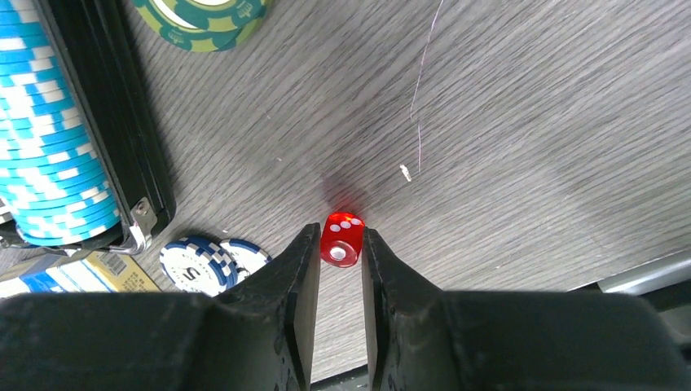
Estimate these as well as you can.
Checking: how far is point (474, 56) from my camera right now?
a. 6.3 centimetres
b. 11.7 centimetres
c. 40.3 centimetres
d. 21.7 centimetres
b.
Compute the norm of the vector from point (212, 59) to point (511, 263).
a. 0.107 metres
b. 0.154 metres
b.
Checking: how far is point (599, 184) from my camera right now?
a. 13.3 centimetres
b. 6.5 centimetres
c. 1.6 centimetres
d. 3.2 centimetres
a.
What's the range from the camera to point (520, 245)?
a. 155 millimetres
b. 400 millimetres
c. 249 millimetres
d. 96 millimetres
a.
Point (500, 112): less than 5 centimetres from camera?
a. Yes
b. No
b.
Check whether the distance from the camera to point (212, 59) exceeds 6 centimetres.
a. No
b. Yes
b.
